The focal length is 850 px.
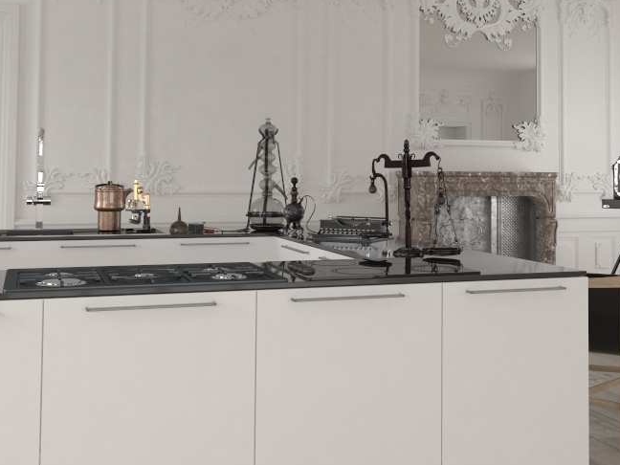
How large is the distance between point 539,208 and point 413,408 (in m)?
5.80

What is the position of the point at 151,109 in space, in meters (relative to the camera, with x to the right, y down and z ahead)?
(-1.39, -1.08, 7.38)

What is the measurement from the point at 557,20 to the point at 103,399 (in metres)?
7.37

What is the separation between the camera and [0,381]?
7.94 feet

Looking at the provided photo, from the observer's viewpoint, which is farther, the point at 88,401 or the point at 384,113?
the point at 384,113

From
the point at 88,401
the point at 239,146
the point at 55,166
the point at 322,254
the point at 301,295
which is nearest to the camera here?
the point at 88,401

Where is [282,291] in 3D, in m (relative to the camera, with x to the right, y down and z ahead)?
(-0.08, 0.18, 2.66)

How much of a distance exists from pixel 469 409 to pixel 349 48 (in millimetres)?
5539

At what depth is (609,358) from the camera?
572 centimetres

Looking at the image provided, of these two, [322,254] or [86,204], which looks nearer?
[322,254]

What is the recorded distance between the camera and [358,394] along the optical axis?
276 cm

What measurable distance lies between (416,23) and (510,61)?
1123 mm

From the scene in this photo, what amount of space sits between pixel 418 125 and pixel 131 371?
19.7 ft

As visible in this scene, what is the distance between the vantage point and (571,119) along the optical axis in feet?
28.6

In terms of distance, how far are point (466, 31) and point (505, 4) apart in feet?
1.80

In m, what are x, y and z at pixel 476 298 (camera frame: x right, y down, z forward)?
(0.56, 0.22, 2.87)

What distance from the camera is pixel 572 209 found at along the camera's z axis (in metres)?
8.80

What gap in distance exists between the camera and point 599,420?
432 centimetres

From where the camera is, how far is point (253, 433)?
105 inches

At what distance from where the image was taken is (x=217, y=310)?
2.60 m

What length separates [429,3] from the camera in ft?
26.6

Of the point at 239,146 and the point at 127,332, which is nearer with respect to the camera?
the point at 127,332

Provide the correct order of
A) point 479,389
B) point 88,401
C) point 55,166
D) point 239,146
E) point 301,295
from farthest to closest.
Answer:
point 239,146 > point 55,166 > point 479,389 > point 301,295 > point 88,401
